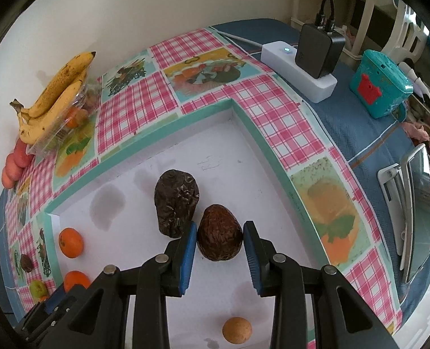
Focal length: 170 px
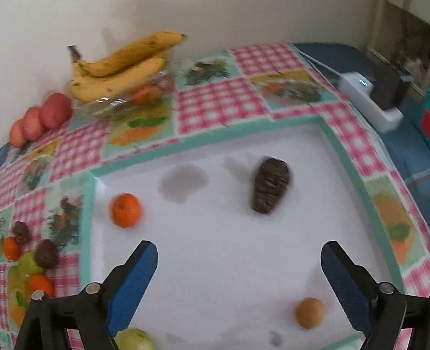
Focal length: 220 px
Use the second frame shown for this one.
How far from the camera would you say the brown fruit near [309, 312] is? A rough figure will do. Approximately 13 centimeters.
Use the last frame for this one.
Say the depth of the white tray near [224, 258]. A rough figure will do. Approximately 19 centimeters.
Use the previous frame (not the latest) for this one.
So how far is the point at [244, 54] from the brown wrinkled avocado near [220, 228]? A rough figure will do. Approximately 26 centimeters.
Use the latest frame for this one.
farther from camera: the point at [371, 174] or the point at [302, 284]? The point at [371, 174].
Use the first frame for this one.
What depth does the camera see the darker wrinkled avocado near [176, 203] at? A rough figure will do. Approximately 13 centimeters.
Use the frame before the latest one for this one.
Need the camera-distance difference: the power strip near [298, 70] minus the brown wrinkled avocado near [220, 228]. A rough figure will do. Approximately 5 centimeters.
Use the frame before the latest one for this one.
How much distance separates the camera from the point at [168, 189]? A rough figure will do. Approximately 13 centimeters.
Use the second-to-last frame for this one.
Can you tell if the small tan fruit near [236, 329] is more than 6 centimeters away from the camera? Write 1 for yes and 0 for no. 1
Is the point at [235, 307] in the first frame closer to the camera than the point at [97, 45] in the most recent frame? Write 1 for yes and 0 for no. 1
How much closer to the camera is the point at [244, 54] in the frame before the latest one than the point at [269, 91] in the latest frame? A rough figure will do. 8 centimeters.
